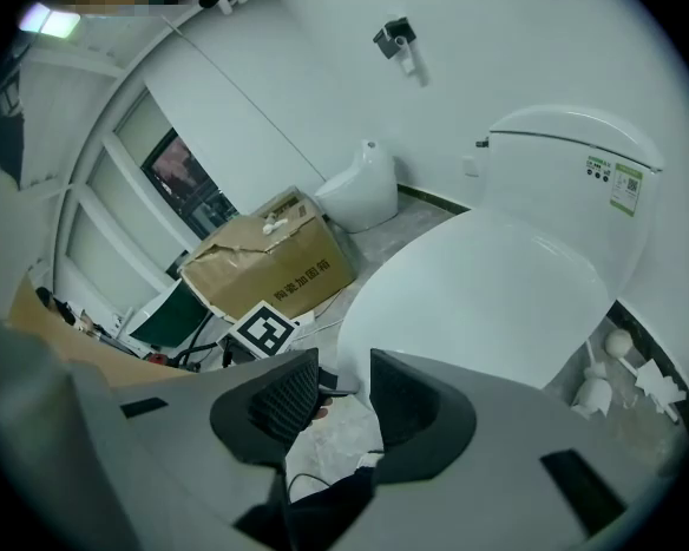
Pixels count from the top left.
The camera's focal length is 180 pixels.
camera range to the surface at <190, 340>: 169.8 cm
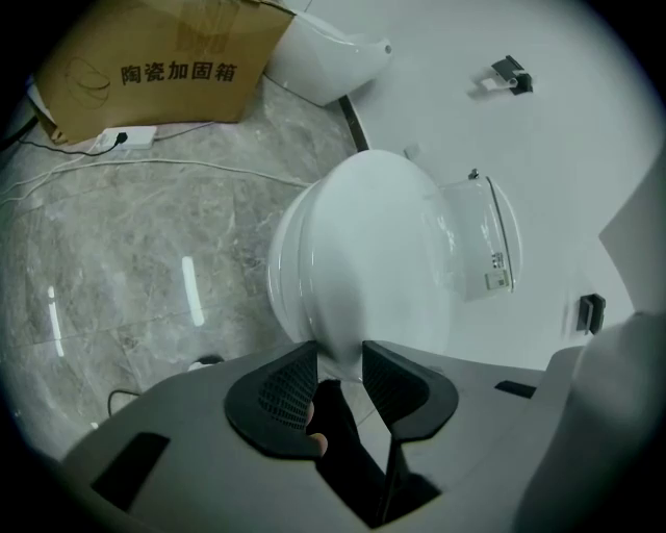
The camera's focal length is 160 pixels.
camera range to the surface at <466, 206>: 38.3 cm
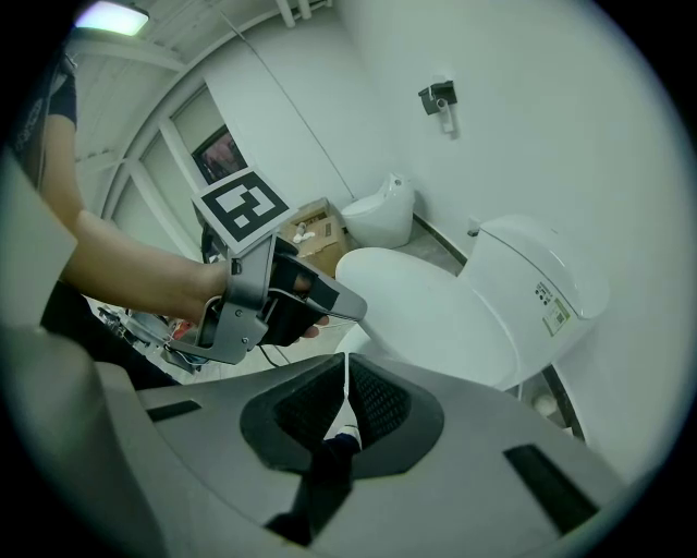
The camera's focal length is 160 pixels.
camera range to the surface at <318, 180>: 167.1 cm
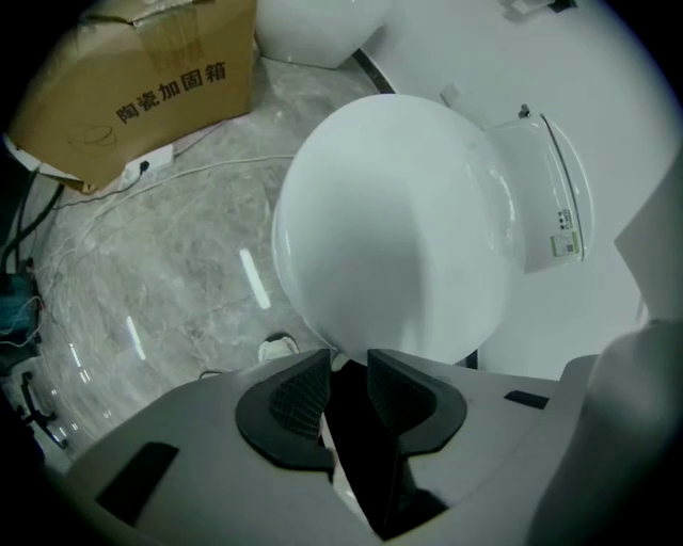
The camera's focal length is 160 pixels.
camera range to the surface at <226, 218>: 42.5 cm
